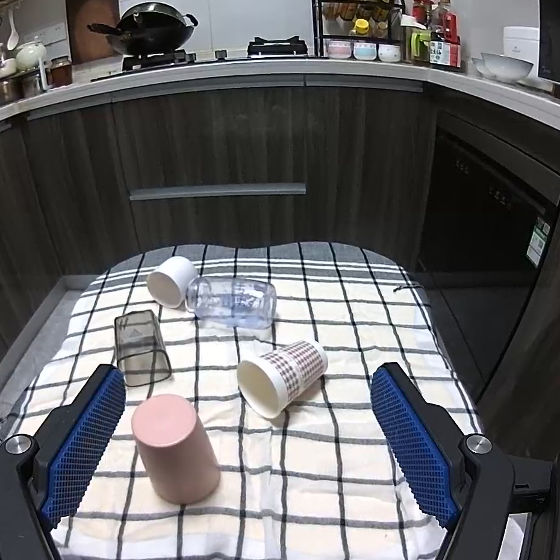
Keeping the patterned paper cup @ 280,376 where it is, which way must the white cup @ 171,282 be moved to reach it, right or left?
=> Right.
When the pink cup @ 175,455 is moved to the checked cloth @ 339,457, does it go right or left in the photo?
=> Right.
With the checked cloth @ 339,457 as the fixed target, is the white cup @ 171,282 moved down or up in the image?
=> Down.
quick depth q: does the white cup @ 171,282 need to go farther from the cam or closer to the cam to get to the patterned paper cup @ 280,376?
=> Closer.
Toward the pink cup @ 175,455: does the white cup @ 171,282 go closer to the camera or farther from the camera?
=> Closer.
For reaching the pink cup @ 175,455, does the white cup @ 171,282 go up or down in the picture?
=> Down.
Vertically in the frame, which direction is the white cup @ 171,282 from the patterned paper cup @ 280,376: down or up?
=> Up.
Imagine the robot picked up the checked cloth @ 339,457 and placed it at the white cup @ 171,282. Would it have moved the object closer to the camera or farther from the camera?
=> Farther.
